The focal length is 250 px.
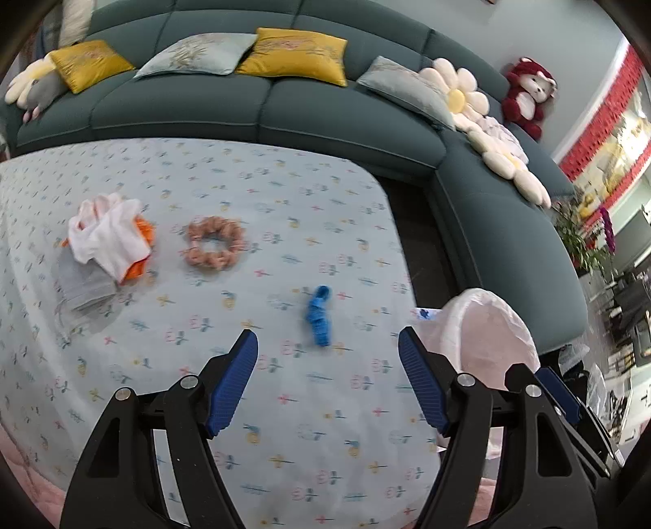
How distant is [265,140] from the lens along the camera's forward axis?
74.2 centimetres

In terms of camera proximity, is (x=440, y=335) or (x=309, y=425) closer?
(x=309, y=425)

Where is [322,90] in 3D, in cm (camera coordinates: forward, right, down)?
(73.4, -1.4, -61.5)

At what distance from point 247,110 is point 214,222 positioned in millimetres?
596

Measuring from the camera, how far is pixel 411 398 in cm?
23.9

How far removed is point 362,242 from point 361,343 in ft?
0.46

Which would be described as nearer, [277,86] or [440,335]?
[440,335]

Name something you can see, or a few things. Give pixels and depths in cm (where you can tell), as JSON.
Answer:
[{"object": "patterned tablecloth", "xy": [204, 175], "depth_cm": 33.3}, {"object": "crumpled blue scrap", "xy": [319, 315], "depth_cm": 25.0}, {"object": "white-and-orange wad", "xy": [110, 238]}, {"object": "peach scrunchie", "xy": [214, 241], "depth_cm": 27.9}]

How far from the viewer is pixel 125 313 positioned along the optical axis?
0.20m

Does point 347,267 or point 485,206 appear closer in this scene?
point 347,267

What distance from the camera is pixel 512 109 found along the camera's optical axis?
107.2 cm

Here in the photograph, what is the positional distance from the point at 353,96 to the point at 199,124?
551 millimetres

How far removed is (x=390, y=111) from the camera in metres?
0.79

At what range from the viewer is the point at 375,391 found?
23.5 centimetres

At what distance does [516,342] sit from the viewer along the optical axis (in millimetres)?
332

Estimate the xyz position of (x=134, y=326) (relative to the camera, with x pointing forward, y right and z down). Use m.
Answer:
(0.196, -0.196, 0.064)

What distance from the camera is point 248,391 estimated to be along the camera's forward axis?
203 mm

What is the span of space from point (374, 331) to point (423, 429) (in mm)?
132
